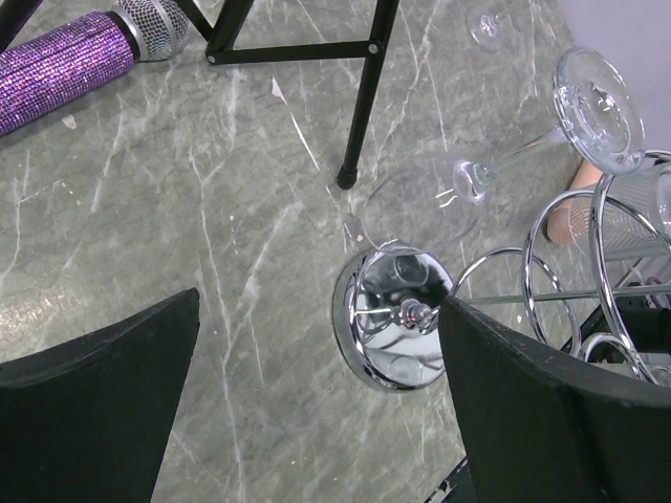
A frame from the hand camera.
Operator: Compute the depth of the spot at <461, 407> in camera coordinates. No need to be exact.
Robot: It's 12 centimeters away.
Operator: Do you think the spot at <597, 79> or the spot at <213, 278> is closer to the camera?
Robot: The spot at <597, 79>.
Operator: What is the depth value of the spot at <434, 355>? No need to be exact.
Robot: The spot at <434, 355> sits about 40 centimeters away.
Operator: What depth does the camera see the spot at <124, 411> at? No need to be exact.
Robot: Its depth is about 10 centimeters.
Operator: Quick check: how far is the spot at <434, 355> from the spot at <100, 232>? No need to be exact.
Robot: Somewhere around 31 centimeters.
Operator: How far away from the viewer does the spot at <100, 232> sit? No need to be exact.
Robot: 30 centimeters from the camera.
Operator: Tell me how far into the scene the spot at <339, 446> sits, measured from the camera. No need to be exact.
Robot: It's about 36 centimeters away.
